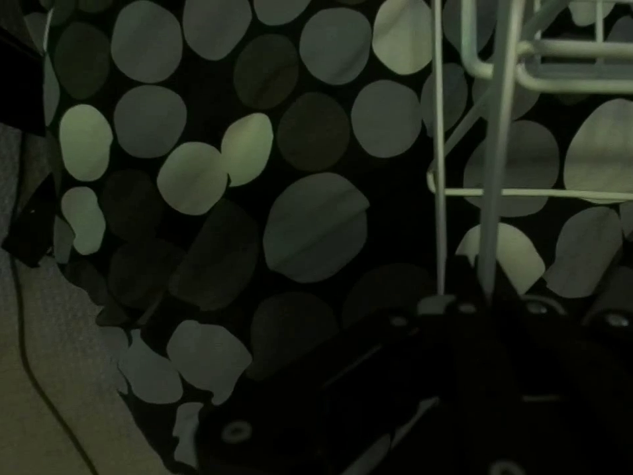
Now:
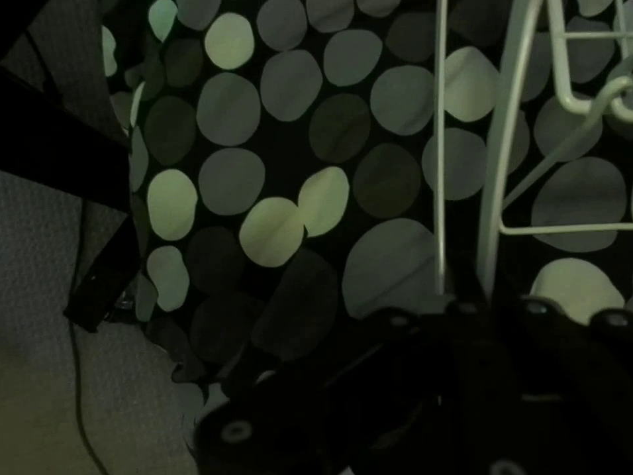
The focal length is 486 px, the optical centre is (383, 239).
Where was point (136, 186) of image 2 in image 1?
[49, 120]
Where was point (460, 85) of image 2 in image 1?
[397, 33]
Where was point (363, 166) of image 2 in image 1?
[289, 115]
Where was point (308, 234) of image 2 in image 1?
[230, 183]
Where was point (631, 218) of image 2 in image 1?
[563, 185]
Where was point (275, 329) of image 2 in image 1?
[194, 280]
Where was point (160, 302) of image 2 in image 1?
[76, 245]
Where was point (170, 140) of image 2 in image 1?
[82, 71]
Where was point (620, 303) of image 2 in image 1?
[541, 270]
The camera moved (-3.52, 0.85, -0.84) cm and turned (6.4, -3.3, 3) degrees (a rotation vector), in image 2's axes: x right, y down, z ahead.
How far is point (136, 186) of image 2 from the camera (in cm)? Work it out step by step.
In image 1: (49, 120)
Lens distortion: small
Corrected for the turn = (49, 120) rotated by (-6.4, 3.3, -3) degrees = (90, 195)
Disparity in x = 90 - 136 = -46 px
Pixels from centre = 90 - 383 = -293 px
Depth = (focal length * move right - pixels from centre * move ahead) / disparity = (486 * (-3.52) - (-293) * (-0.84)) / (-46) = (-1710.72 - 246.12) / (-46) = -1956.84 / (-46) = 42.5 cm
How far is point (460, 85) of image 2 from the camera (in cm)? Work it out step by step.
In image 1: (397, 33)
Lens distortion: small
Corrected for the turn = (397, 33) rotated by (-6.4, 3.3, -3) degrees = (415, 93)
Disparity in x = 415 - 460 = -45 px
Pixels from centre = 415 - 383 = 32 px
Depth = (focal length * move right - pixels from centre * move ahead) / disparity = (486 * (-3.52) - 32 * (-0.84)) / (-45) = (-1710.72 - (-26.88)) / (-45) = -1683.84 / (-45) = 37.4 cm
